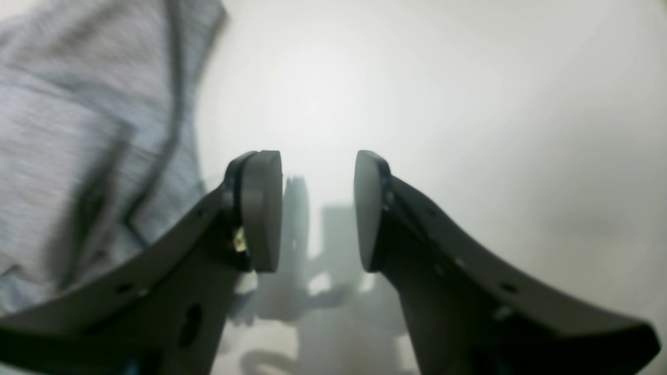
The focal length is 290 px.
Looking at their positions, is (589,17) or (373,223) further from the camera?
(589,17)

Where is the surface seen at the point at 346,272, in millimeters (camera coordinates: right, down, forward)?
(7, 53, 179)

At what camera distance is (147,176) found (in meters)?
0.16

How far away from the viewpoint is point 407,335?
0.18m

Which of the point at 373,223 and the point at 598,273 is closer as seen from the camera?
the point at 373,223

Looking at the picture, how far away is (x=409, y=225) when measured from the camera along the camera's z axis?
0.08 m

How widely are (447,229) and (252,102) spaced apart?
0.14m

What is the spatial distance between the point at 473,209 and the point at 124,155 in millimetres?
202

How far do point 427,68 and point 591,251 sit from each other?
14.9cm

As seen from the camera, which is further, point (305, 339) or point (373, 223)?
point (305, 339)

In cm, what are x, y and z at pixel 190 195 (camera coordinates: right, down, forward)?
(-8.7, 0.5, 17.3)

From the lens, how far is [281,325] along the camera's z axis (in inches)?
7.28

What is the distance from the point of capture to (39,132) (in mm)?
148

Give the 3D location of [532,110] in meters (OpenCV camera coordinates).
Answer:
(0.114, -0.045, 0.164)

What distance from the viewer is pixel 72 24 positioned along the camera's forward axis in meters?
0.15

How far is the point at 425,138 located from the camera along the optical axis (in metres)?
0.17

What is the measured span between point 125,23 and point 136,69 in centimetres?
2.4

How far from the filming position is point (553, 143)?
0.544 feet

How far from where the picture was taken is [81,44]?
0.16 m

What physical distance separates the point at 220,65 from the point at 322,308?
16.1 centimetres
